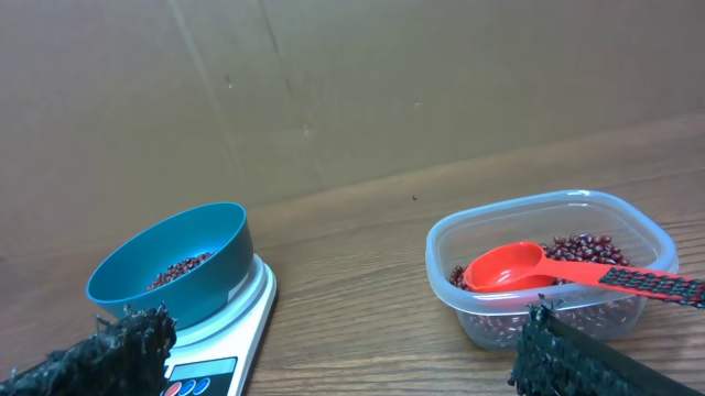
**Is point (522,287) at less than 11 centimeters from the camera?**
No.

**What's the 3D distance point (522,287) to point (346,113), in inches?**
16.5 inches.

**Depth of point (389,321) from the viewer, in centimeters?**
33.5 centimeters.

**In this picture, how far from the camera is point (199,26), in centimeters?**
56.1 centimeters.

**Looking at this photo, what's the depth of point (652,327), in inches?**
10.2 inches.

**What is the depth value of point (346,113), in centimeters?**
59.3 centimeters.

